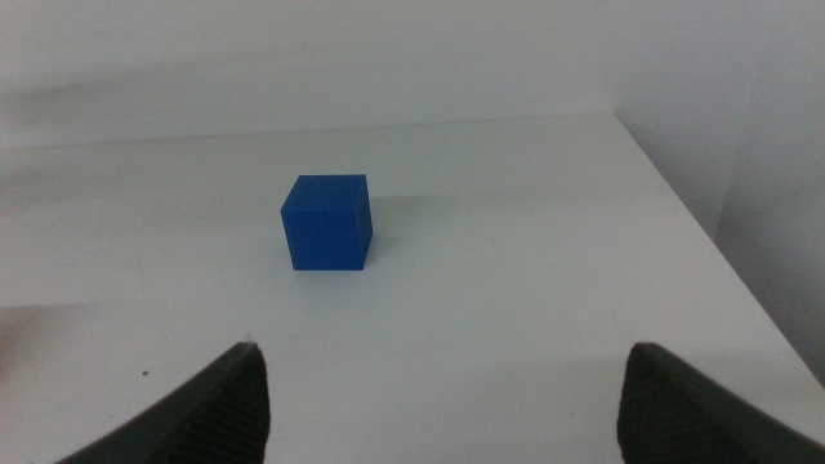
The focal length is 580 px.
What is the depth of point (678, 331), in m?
0.341
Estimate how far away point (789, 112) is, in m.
0.559
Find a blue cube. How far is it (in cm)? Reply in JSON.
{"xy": [325, 210], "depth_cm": 38.2}
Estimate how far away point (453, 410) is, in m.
0.303
